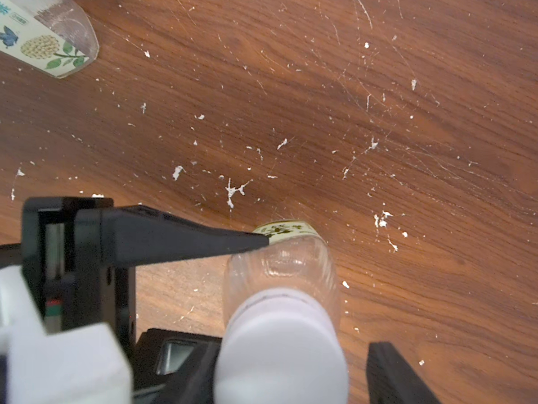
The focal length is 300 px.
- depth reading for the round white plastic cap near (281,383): 8.6 cm.
